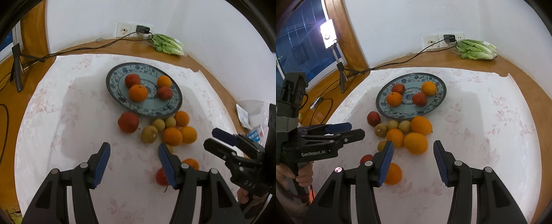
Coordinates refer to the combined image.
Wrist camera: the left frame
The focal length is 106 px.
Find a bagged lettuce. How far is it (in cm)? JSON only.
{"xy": [168, 45], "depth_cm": 41.7}
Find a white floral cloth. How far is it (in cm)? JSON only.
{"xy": [69, 120], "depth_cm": 15.6}
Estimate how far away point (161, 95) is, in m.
0.211
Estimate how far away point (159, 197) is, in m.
0.124
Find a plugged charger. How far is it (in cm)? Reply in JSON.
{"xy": [142, 29], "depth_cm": 40.3}
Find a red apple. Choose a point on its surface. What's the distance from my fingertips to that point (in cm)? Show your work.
Where the fingertips would meet: pixel (133, 145), depth ≈ 13.1 cm
Red apple: pixel (128, 122), depth ≈ 15.3 cm
Forward = object depth − fingertip depth = 15.3 − 13.1 = 2.2 cm
Right of the fingertips ≈ -0.7 cm
Down from the fingertips ≈ -2.9 cm
Distance = √(forward² + right² + down²) = √(2.2² + (-0.7)² + (-2.9)²) = 3.7 cm
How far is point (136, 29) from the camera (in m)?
0.436
